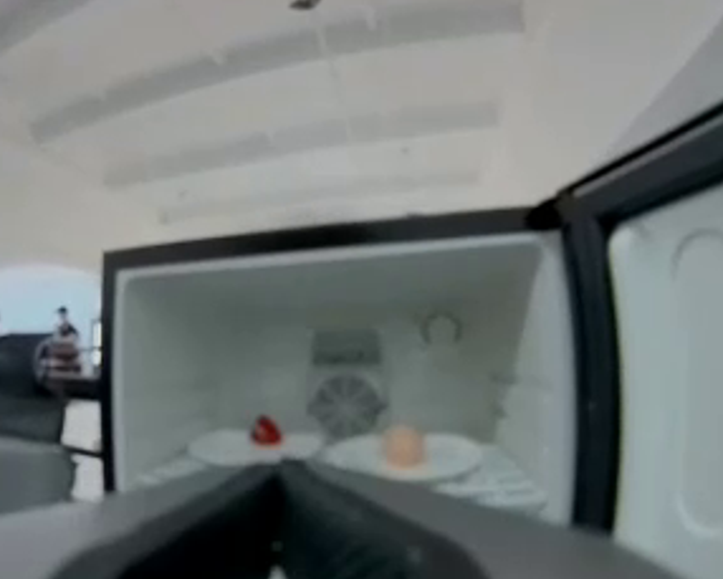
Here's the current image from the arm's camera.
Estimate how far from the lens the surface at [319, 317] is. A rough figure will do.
49 cm.
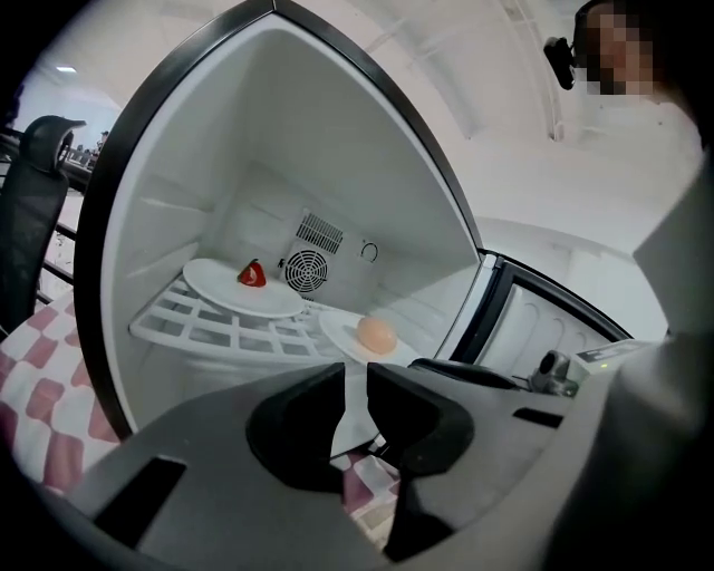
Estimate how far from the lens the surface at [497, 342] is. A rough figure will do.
21 cm.
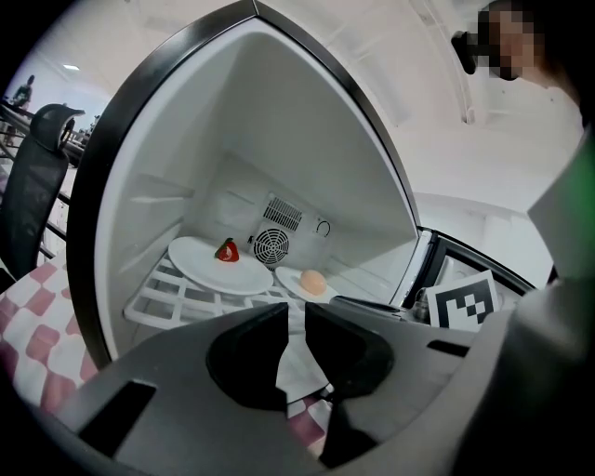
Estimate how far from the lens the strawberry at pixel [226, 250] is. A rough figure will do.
19 cm.
